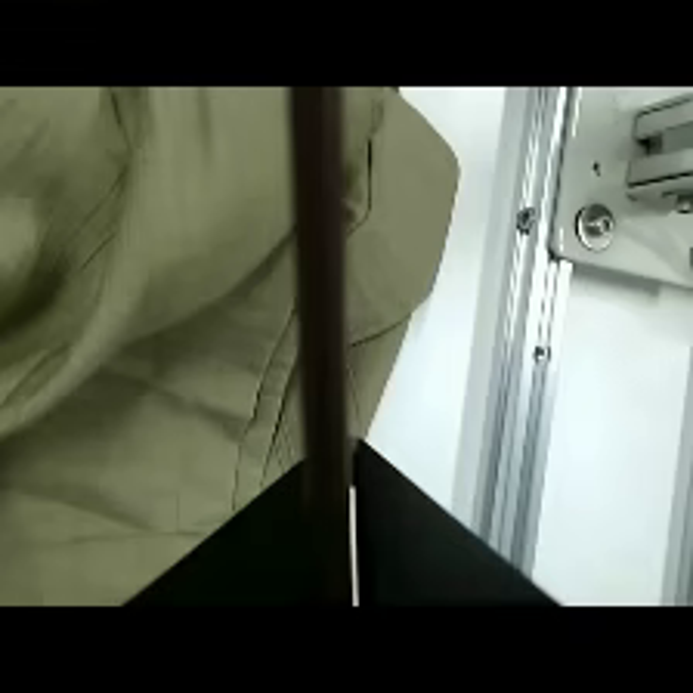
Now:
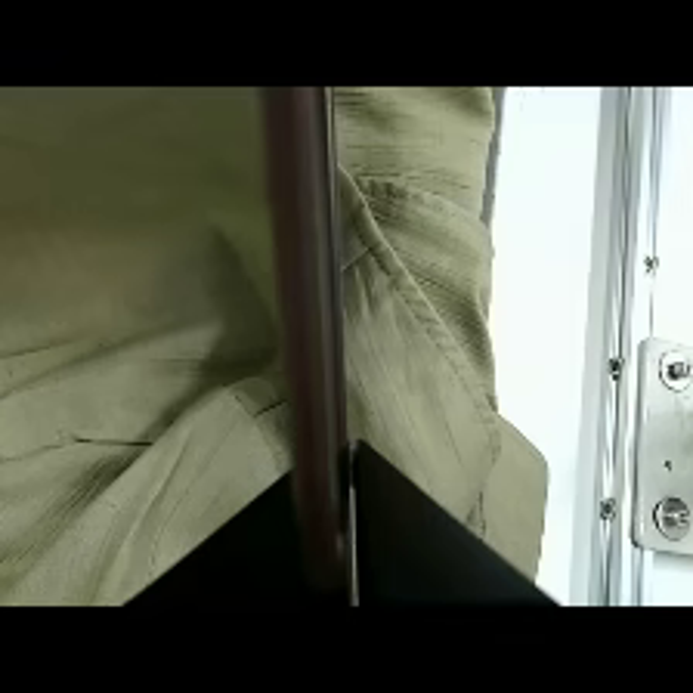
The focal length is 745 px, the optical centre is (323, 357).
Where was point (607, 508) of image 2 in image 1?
[525, 218]
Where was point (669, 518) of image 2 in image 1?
[592, 227]
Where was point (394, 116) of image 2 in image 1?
out of view
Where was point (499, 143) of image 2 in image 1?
out of view
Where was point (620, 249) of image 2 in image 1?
out of view
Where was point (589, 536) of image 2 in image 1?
[503, 249]
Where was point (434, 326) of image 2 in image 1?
out of view
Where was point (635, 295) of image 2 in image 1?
out of view
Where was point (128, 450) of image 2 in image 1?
out of view
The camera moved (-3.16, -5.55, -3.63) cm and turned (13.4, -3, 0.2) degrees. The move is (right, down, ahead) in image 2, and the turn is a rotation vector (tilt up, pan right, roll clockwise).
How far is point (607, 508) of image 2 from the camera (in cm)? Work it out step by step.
Match in image 1: (525, 218)
Lens distortion: small
Corrected for the turn = (525, 218) rotated by (-13.4, 3, -0.2) degrees = (564, 392)
Parallax in y = 392 - 508 = -116 px
Pixels from centre = 392 - 357 = 35 px
Depth = (focal length * move down - pixels from centre * move ahead) / parallax = (745 * (-5.55) - 35 * (-3.63)) / (-116) = (-4134.75 - (-127.05)) / (-116) = -4007.7 / (-116) = 34.5 cm
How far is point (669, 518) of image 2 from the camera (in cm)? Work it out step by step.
Match in image 1: (592, 227)
Lens distortion: small
Corrected for the turn = (592, 227) rotated by (-13.4, 3, -0.2) degrees = (633, 401)
Parallax in y = 401 - 518 = -117 px
Pixels from centre = 401 - 357 = 44 px
Depth = (focal length * move down - pixels from centre * move ahead) / parallax = (745 * (-5.55) - 44 * (-3.63)) / (-117) = (-4134.75 - (-159.72)) / (-117) = -3975.03 / (-117) = 34.0 cm
